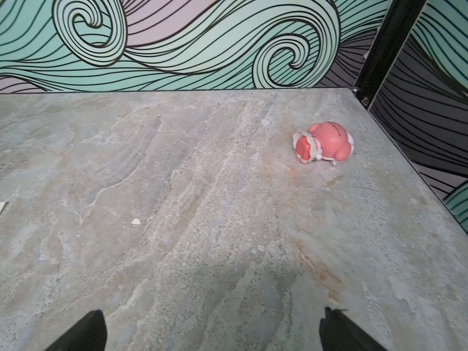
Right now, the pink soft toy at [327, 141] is 24.6 cm from the gripper tips.
